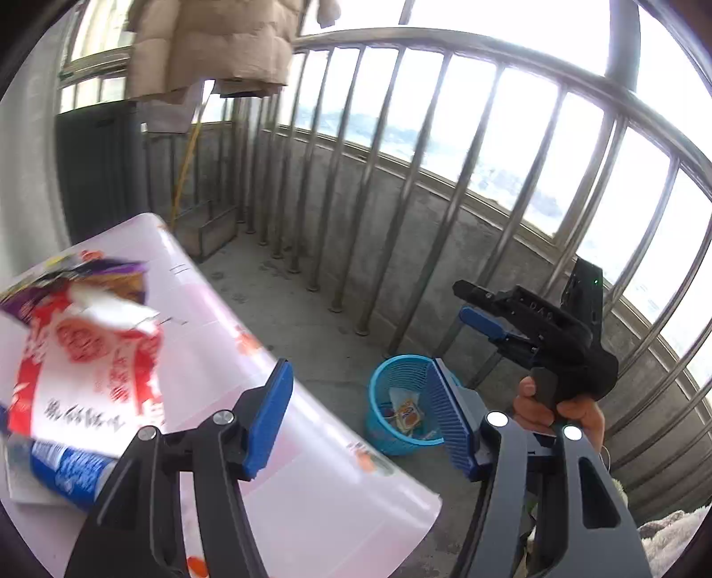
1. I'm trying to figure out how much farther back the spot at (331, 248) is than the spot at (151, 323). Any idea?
89.6 centimeters
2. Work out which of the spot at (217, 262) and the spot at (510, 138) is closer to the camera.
The spot at (510, 138)
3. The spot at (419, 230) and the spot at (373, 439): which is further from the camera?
The spot at (419, 230)
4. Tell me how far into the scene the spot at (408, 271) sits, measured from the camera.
91.6 centimeters
